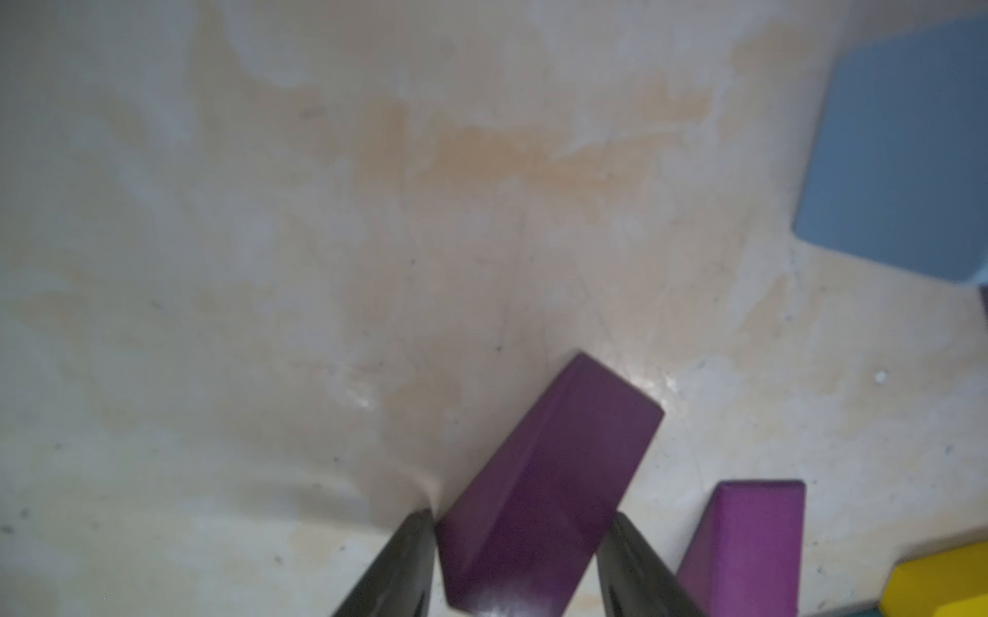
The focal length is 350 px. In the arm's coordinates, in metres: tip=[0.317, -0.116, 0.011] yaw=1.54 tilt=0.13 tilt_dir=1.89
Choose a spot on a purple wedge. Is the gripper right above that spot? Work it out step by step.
Purple wedge: at (540, 481)
Going straight down, the gripper lands at: (506, 523)
Gap right in the picture ≈ 0.006 m
Gap up in the picture ≈ 0.025 m
Picture right, in the arm's axes = (cos(yaw), sin(yaw)) = (cos(1.54), sin(1.54)) = (0.031, 1.000)
Picture up, in the arm's axes = (-sin(yaw), cos(yaw)) = (-1.000, 0.031)
Move = gap right × picture right + gap up × picture up = 0.006 × (0.031, 1.000) + 0.025 × (-1.000, 0.031) = (-0.025, 0.007) m
Target = tip + move = (0.317, -0.116) + (-0.025, 0.007) = (0.292, -0.109) m
Distance to move = √((-0.025)² + 0.007²) = 0.026 m
Lined up (within 0.02 m)? 0.026 ≥ 0.02, so no
